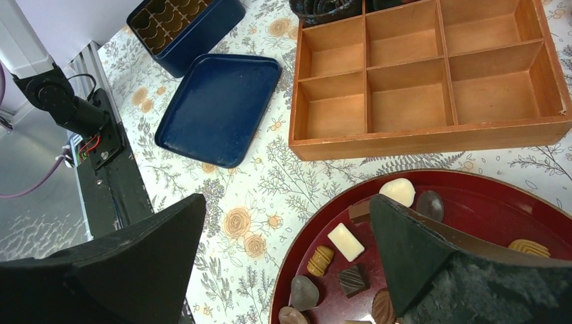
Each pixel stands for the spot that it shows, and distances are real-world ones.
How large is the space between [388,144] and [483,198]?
102 millimetres

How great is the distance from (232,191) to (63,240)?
335 mm

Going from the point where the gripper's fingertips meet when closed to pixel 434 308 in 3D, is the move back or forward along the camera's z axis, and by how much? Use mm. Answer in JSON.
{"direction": "back", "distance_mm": 64}

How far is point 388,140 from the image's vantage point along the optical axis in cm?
30.2

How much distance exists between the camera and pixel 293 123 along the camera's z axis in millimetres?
343

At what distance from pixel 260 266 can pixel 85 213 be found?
13.98 inches

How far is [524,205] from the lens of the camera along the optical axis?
0.259m

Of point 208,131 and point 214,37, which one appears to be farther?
point 214,37

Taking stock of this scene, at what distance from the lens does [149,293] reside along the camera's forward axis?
0.091 metres

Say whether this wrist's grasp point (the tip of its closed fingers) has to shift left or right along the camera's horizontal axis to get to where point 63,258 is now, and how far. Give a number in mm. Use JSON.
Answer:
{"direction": "left", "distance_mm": 52}

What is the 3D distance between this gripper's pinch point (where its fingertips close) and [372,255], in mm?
188

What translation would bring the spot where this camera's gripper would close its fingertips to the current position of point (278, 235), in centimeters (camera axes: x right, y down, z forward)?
(-1.1, 6.7, 20.3)

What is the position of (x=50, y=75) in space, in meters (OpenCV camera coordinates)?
(-0.368, -0.139, 0.447)

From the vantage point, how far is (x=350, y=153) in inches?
13.36

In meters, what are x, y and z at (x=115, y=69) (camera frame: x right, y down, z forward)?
(-0.384, -0.211, 0.638)

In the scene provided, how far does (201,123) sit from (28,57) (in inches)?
10.19

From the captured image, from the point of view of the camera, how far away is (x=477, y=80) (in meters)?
0.323

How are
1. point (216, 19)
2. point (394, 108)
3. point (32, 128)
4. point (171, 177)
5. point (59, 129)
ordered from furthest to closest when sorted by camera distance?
point (32, 128) > point (59, 129) > point (216, 19) > point (171, 177) > point (394, 108)

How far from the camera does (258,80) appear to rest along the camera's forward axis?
0.455 metres

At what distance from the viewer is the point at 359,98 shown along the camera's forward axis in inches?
14.73

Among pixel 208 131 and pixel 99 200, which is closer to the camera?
pixel 208 131

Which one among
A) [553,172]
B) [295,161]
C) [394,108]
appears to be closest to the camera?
[553,172]

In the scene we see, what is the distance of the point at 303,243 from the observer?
0.318 metres

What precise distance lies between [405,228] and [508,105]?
11.25 inches

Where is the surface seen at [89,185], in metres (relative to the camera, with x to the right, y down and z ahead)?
(-0.360, 0.037, 0.521)

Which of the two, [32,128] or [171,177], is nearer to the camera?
[171,177]

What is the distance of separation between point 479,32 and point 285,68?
0.253 m
